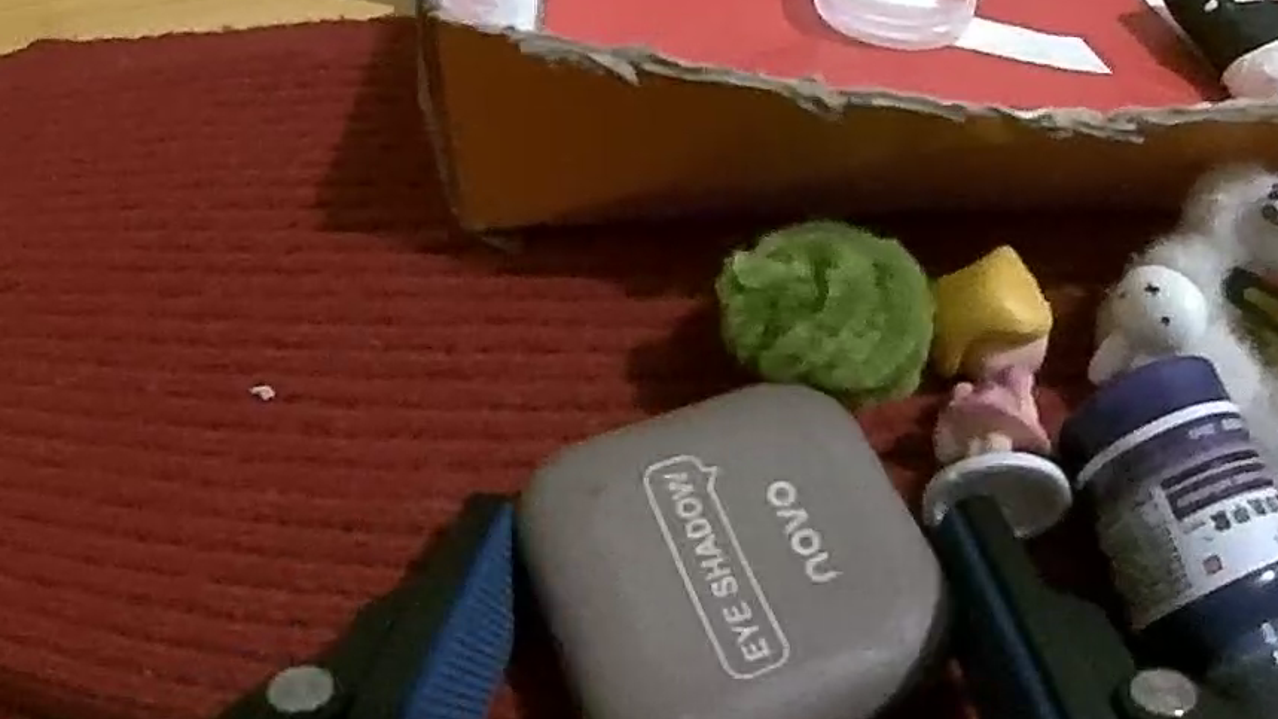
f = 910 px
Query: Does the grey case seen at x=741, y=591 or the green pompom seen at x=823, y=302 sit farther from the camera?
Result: the green pompom
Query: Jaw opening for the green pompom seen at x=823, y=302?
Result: approx. 1.2 in
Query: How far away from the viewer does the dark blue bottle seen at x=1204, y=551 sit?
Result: approx. 4.1 in
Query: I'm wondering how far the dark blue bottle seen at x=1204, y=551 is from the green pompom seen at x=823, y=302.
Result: approx. 2.5 in
